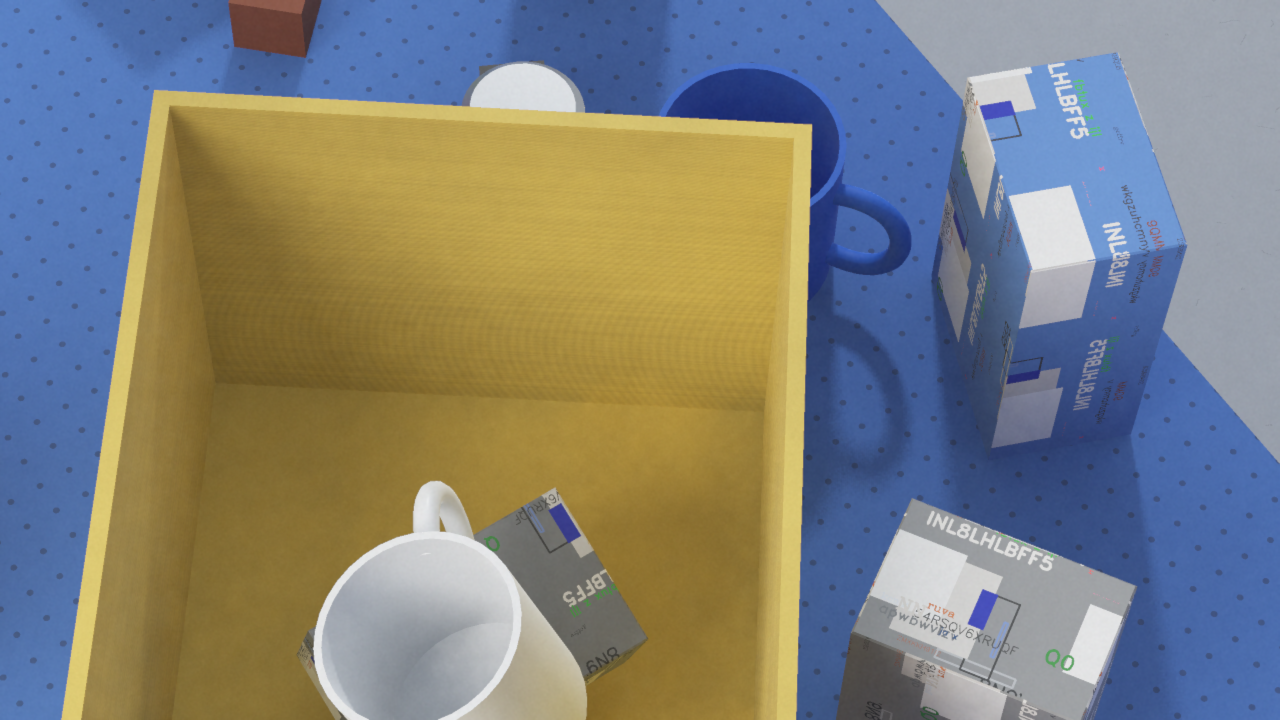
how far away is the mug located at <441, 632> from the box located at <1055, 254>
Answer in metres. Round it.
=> About 0.3m, straight-line.
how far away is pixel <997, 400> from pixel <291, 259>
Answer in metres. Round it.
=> About 0.3m, straight-line.
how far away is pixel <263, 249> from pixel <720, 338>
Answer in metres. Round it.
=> About 0.2m, straight-line.
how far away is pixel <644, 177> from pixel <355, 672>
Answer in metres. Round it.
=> About 0.2m, straight-line.
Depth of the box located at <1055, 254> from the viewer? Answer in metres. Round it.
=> It's roughly 1.4m from the lens.
